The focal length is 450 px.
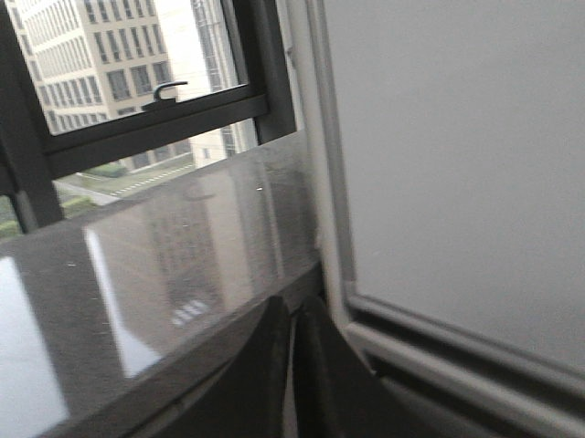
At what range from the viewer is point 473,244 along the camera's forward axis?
357 mm

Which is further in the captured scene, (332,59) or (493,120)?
(332,59)

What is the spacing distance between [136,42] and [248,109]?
0.356 metres

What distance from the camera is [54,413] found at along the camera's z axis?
1.200 feet

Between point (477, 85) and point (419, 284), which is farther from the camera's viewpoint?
point (419, 284)

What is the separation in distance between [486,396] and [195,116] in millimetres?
1053

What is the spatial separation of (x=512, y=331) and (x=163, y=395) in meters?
0.294

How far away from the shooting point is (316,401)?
72 mm

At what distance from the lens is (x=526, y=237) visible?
1.065ft

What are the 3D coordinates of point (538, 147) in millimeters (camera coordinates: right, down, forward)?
(161, -35, 298)

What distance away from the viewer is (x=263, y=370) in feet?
0.257

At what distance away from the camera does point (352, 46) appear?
0.374 m

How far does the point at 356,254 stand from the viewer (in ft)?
1.510

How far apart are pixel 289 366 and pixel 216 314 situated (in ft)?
1.248

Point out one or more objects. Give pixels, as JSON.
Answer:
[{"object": "window sill", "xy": [138, 275]}]

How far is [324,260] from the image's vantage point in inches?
18.48

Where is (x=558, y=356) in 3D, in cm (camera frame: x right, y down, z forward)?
(19.8, 11.6, 34.0)
